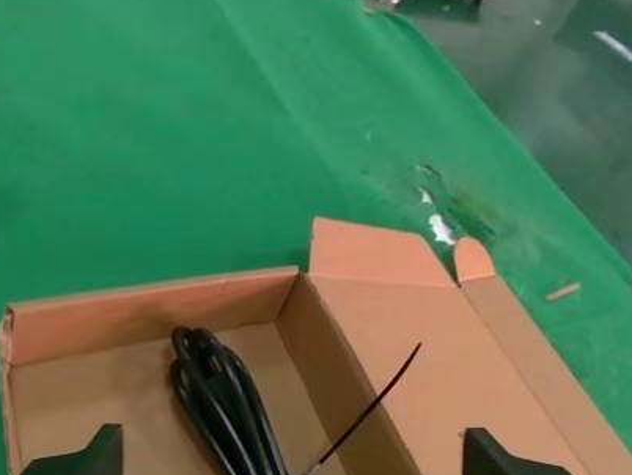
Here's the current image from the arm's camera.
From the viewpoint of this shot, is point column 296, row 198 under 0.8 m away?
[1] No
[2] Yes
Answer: 2
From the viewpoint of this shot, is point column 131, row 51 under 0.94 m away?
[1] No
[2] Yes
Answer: 2
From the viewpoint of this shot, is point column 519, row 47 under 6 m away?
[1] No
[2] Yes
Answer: 2
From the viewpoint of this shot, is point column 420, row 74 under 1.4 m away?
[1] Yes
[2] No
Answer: 1
